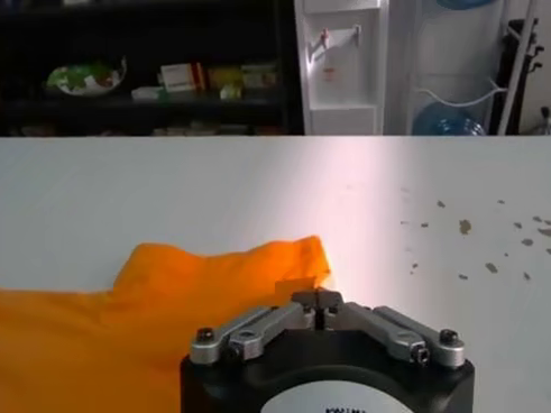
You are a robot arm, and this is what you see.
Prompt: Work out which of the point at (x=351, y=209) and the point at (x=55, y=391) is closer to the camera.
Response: the point at (x=55, y=391)

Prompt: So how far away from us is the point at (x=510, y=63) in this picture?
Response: roughly 1348 millimeters

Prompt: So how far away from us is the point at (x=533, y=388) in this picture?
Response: roughly 179 millimeters

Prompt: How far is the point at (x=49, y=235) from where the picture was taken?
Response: roughly 344 millimeters

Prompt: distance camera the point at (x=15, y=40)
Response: roughly 1838 millimeters

